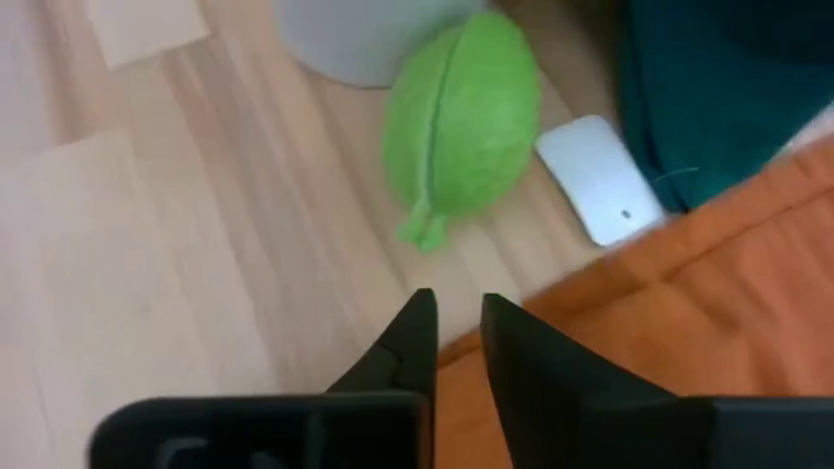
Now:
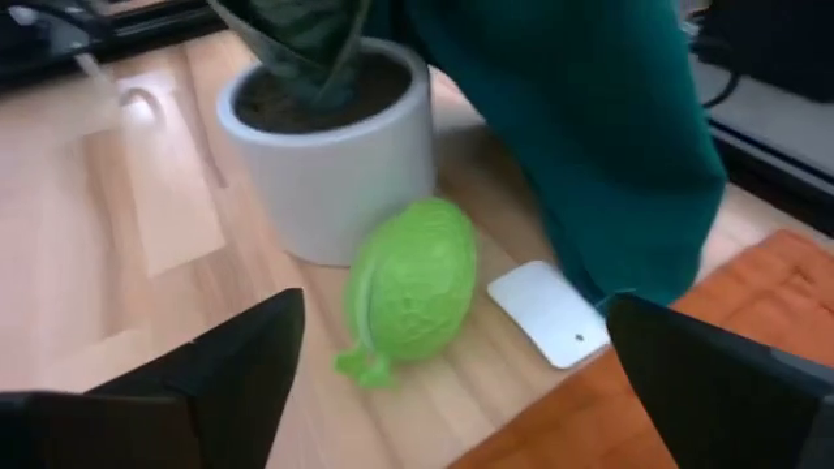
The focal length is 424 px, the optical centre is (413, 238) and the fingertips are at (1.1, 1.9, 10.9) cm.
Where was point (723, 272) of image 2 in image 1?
[794, 163]
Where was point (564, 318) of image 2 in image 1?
[616, 190]
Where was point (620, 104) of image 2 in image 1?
out of view
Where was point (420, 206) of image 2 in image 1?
[484, 22]
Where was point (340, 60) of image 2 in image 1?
out of view
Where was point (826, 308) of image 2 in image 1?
out of view
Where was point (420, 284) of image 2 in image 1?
[494, 133]
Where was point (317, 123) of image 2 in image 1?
out of view
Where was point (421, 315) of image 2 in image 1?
[495, 172]
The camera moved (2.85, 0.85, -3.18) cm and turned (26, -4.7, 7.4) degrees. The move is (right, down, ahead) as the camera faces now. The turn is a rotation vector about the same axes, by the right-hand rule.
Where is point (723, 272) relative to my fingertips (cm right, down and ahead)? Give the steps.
Match in image 1: (794, 163)
Lens distortion: small
With the camera's turn undone = (794, 163) rotated by (-26, 4.7, -7.4) degrees = (859, 305)
Shift in x = 859 - 723 = 136 px
Pixels from centre = 859 - 413 = 446 px
Depth = (focal length · move right - pixels from centre · move ahead) / shift = (424 · 2.85 - 446 · (-3.18)) / 136 = (1208.4 - (-1418.28)) / 136 = 2626.68 / 136 = 19.3 cm
Right of the camera ≈ 14.3 cm
Down from the camera ≈ 1.6 cm
From the fingertips = (right, down, depth) - fingertips = (14.3, 1.6, 19.3) - (1.1, 1.9, 10.9) = (13.2, -0.3, 8.4) cm
Between the fingers? no
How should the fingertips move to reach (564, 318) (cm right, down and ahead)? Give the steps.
Match in image 1: (616, 190)
Lens distortion: small
With the camera's turn undone = (616, 190) rotated by (-26, 4.7, -7.4) degrees = (675, 359)
Shift in x = 675 - 564 = 111 px
Pixels from centre = 675 - 413 = 262 px
Depth = (focal length · move right - pixels from centre · move ahead) / shift = (424 · 2.85 - 262 · (-3.18)) / 111 = (1208.4 - (-833.16)) / 111 = 2041.56 / 111 = 18.4 cm
Right of the camera = (x - centre x) · depth / focal length = (564 - 413) · 18.4 / 424 = 6.6 cm
Down from the camera = (y - centre y) · depth / focal length = (318 - 238) · 18.4 / 424 = 3.5 cm
From the fingertips = (right, down, depth) - fingertips = (6.6, 3.5, 18.4) - (1.1, 1.9, 10.9) = (5.5, 1.6, 7.5) cm
Between the fingers? no
